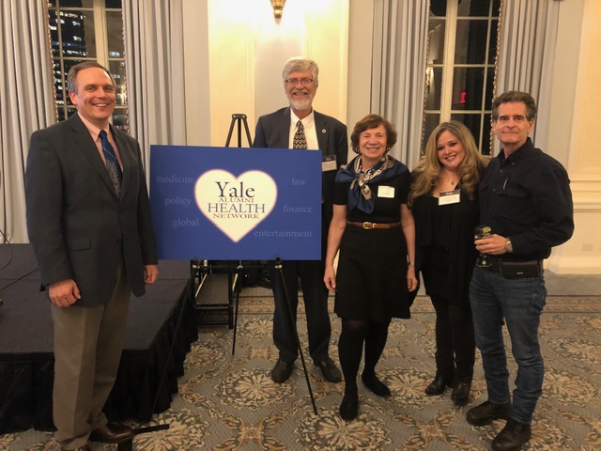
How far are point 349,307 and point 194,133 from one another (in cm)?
322

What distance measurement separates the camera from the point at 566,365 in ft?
8.80

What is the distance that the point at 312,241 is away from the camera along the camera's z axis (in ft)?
6.76

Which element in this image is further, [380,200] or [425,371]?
[425,371]

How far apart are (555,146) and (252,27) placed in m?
3.46

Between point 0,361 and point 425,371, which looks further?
point 425,371

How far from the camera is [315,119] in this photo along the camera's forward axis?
2.38m

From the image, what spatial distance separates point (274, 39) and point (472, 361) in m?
3.43

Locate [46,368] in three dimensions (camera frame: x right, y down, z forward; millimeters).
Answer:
(-1151, 649, 1979)

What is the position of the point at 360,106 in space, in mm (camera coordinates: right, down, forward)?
(631, -1258, 4625)

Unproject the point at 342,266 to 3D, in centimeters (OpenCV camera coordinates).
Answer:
(20, 19, 207)

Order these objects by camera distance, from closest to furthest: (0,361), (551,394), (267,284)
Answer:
(0,361) < (551,394) < (267,284)

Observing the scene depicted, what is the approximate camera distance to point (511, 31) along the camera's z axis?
4.56 m

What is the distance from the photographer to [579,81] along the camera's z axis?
454 cm

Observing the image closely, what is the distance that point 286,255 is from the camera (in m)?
2.06

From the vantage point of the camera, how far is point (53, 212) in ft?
5.01

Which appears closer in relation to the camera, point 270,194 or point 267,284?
point 270,194

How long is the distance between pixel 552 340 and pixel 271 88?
3.24 metres

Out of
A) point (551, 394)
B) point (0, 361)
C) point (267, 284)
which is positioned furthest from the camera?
point (267, 284)

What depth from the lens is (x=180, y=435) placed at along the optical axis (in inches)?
79.3

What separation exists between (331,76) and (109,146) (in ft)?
10.3

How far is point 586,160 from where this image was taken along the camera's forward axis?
468 cm

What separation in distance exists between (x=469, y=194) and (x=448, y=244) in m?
0.25
